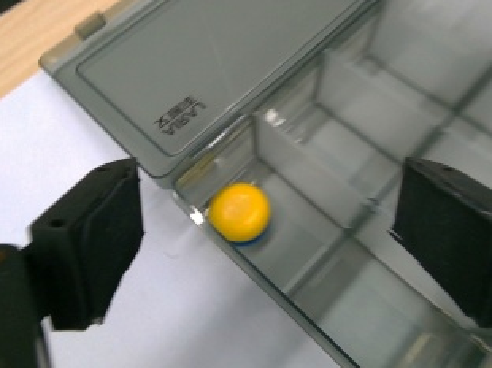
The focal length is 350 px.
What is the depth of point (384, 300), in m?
0.157
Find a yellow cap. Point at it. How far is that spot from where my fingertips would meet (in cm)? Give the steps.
Where the fingertips would meet: pixel (275, 200), depth ≈ 11.4 cm
Yellow cap: pixel (240, 205), depth ≈ 16.1 cm
Ahead = object depth - fingertip depth = 16.1 - 11.4 = 4.7 cm
Right of the fingertips ≈ -1.2 cm
Down from the fingertips ≈ 0.5 cm
Straight-line distance = √(ahead² + right² + down²) = √(4.7² + (-1.2)² + 0.5²) = 4.9 cm
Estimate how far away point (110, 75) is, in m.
0.213
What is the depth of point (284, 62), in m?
0.203
